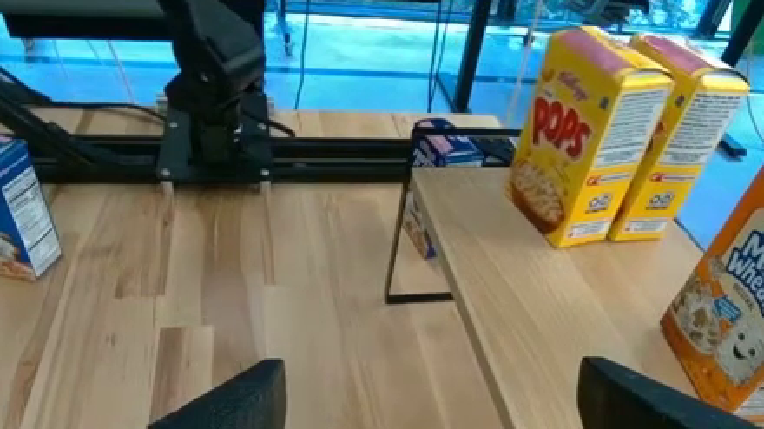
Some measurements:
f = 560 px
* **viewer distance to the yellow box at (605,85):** 0.318 m.
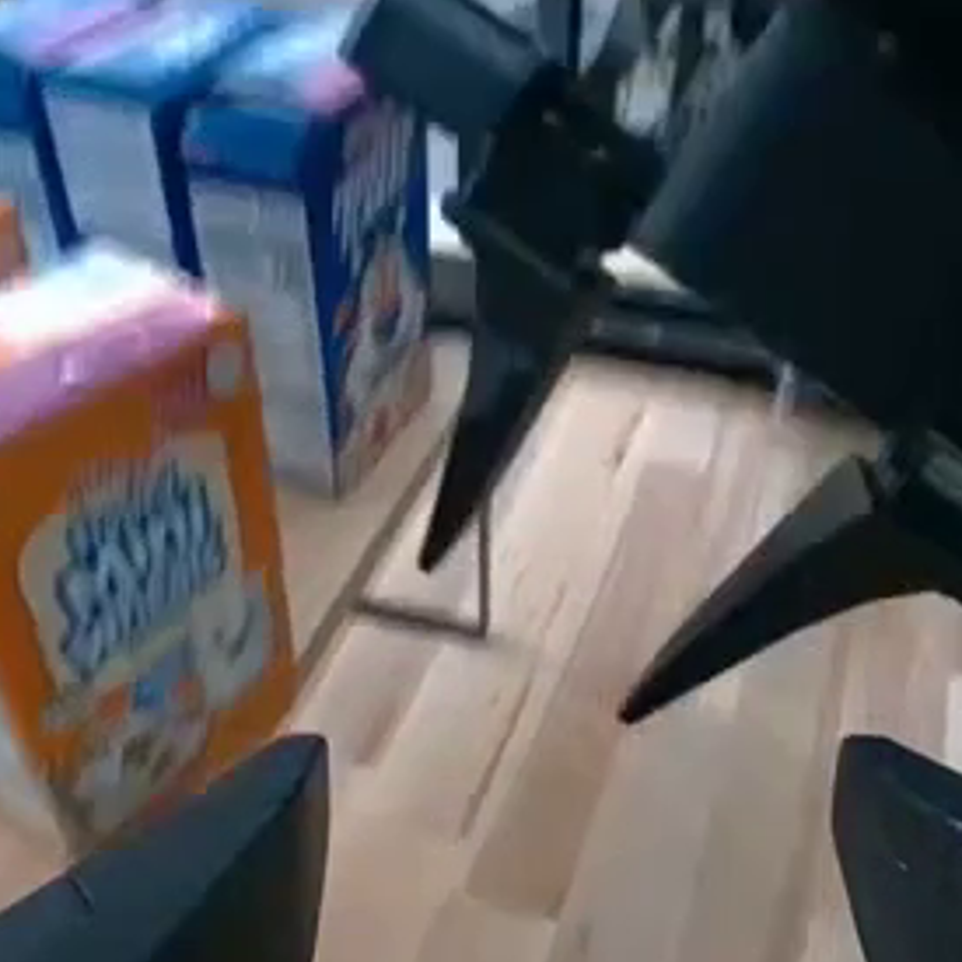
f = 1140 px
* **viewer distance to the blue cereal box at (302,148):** 0.289 m.
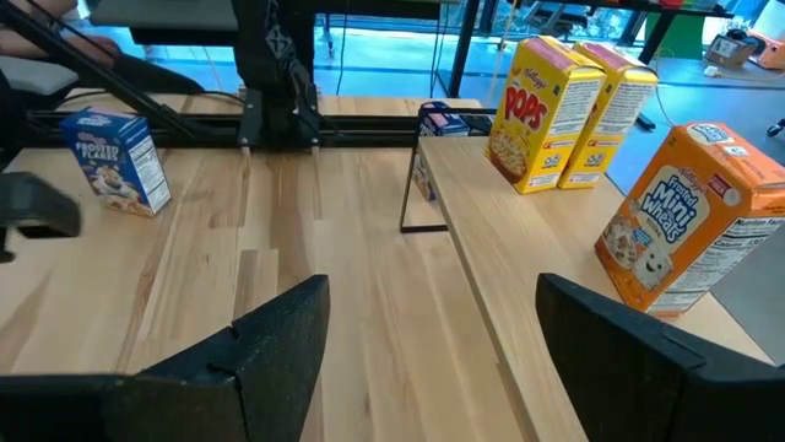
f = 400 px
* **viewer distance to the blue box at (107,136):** 0.425 m.
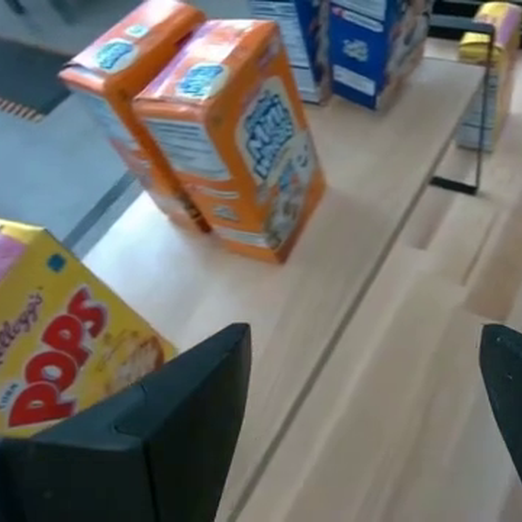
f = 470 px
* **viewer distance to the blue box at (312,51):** 0.338 m.
